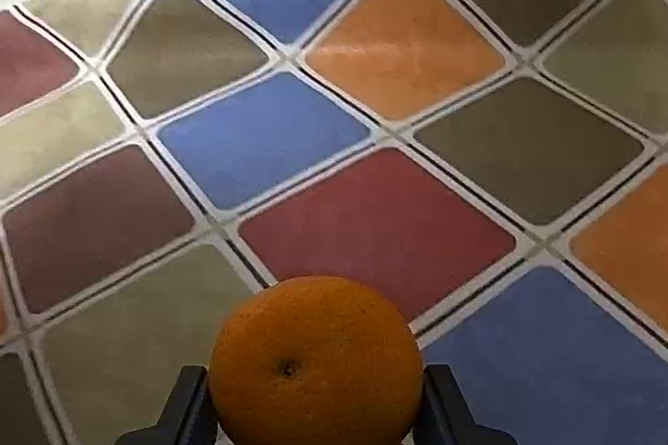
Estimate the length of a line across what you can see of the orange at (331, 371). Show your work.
Actual size ≈ 4.0 cm
Endpoints: (222, 426), (410, 332)
Apparent size = √((410 − 222)² + (426 − 332)²) = 210 px
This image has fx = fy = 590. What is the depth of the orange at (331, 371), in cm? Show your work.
Depth = focal length × actual size ÷ apparent size = 590 × 4.0 ÷ 210 = 11.2 cm
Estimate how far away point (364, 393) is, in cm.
10.2
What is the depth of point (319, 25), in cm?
26.3
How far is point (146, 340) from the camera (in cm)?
17.5
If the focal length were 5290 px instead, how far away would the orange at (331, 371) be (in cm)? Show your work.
Depth = focal length × actual size ÷ apparent size = 5290 × 4.0 ÷ 210 = 100.8 cm
